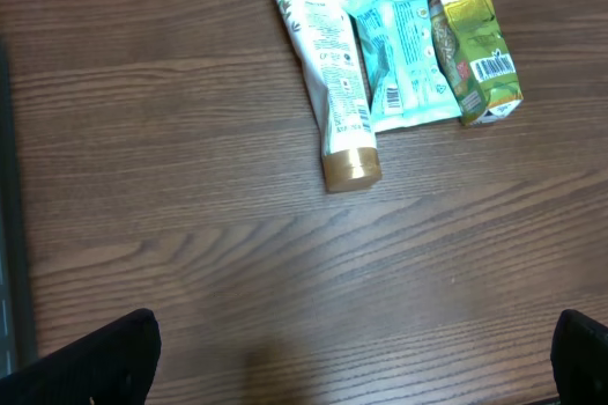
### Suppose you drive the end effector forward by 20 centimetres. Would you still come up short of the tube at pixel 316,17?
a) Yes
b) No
a) Yes

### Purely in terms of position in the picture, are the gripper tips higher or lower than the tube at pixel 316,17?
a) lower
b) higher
a) lower

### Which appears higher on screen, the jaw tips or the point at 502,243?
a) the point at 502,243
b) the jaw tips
a) the point at 502,243

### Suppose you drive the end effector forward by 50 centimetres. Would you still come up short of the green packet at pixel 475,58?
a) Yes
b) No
b) No

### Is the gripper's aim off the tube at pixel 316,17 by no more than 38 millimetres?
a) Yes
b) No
b) No

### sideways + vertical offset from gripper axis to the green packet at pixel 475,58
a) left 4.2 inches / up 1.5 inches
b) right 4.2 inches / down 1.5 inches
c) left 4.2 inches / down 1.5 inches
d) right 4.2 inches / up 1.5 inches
d) right 4.2 inches / up 1.5 inches

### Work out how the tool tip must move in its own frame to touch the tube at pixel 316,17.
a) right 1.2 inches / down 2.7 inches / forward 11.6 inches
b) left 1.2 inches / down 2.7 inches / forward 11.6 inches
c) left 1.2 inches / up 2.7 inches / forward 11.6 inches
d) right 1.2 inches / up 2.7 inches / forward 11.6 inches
c) left 1.2 inches / up 2.7 inches / forward 11.6 inches

